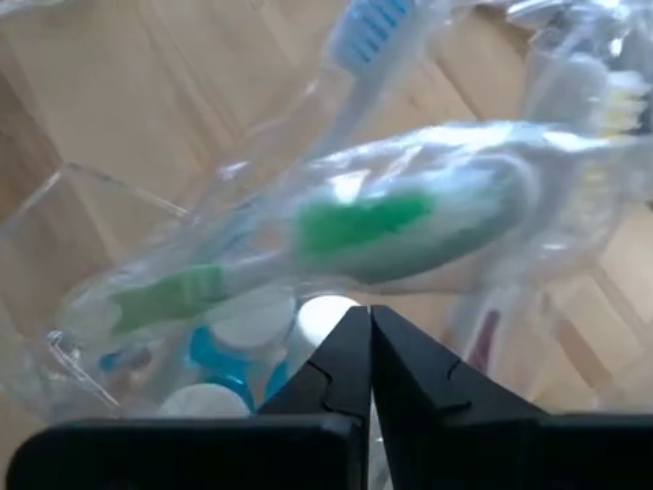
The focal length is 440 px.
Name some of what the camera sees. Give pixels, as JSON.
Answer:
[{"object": "wrapped green toothbrush", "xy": [338, 238]}]

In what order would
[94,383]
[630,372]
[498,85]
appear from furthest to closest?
[498,85]
[630,372]
[94,383]

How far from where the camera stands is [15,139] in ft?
0.690

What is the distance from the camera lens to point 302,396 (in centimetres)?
6.2

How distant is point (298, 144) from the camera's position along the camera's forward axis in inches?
9.39

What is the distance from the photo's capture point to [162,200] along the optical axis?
0.213 metres

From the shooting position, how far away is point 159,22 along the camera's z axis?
25.0cm

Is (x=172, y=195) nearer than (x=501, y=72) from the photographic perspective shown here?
Yes

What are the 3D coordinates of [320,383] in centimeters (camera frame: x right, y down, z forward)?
(-0.1, 2.1, 6.6)

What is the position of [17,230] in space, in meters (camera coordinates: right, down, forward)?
(-0.138, -0.006, 0.196)

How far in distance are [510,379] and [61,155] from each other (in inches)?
9.55

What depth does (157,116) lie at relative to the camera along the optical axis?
22.9 centimetres

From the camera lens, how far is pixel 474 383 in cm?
6.6

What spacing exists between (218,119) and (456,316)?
0.528 feet

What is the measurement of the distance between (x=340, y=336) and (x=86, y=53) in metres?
0.232

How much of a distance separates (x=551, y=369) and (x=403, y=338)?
173mm

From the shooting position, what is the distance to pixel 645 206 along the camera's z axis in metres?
0.268

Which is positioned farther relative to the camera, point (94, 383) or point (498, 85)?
point (498, 85)
